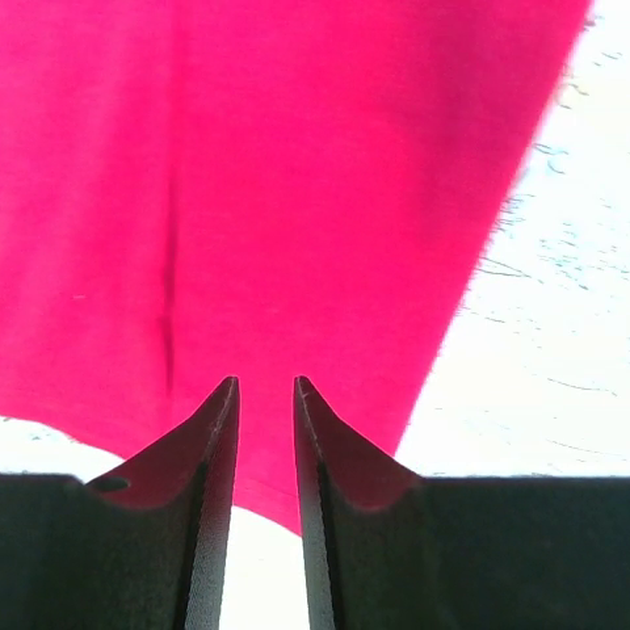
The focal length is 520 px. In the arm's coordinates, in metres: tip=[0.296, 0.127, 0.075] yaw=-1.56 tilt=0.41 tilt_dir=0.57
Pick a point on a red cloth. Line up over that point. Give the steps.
Red cloth: at (185, 193)
Going straight down, the gripper lands at: (303, 291)
Error right in the image ≈ -0.045 m
Error up in the image ≈ 0.037 m
Image right, in the arm's axes = (cos(yaw), sin(yaw)) = (cos(-1.56), sin(-1.56)) = (0.011, -1.000)
Image up, in the arm's axes = (-sin(yaw), cos(yaw)) = (1.000, 0.011)
Move = error right · image right + error up · image up = -0.045 · (0.011, -1.000) + 0.037 · (1.000, 0.011) = (0.037, 0.045) m
Target = tip + move = (0.296, 0.127) + (0.037, 0.045) = (0.333, 0.172) m
Distance to move = √(0.037² + 0.045²) = 0.058 m
Already lined up (within 0.02 m)? 0.058 ≥ 0.02, so no
